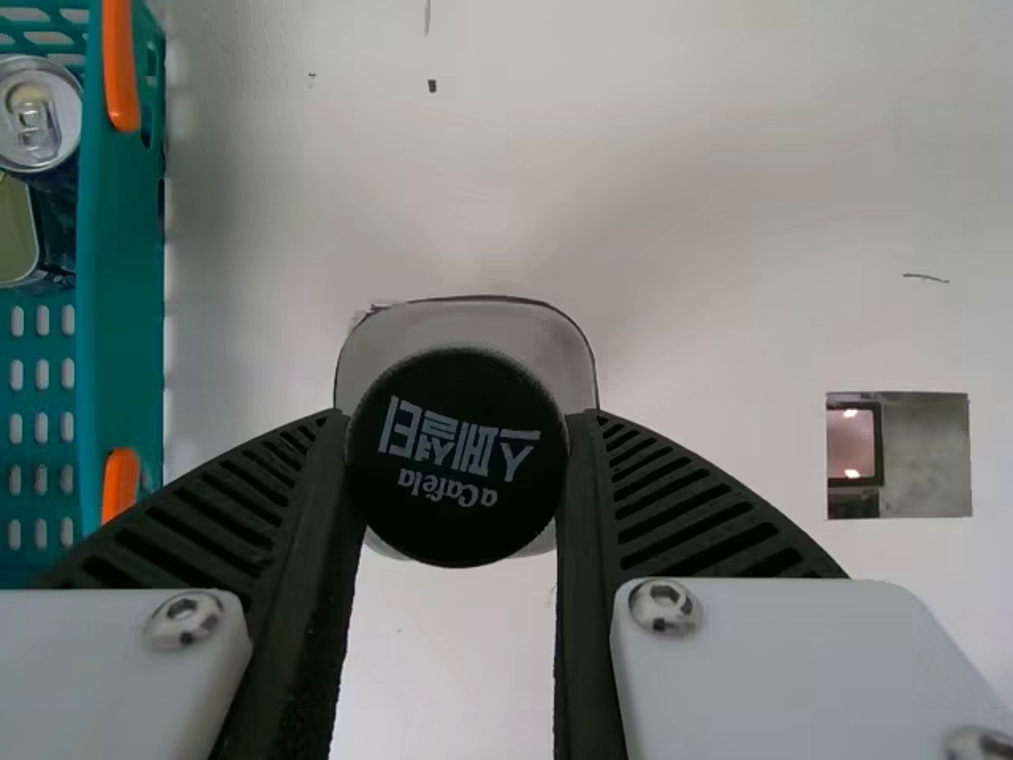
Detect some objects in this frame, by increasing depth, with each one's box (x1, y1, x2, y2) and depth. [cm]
teal plastic basket: [0, 0, 165, 587]; 22.1 cm
soda can: [0, 55, 82, 291]; 28.2 cm

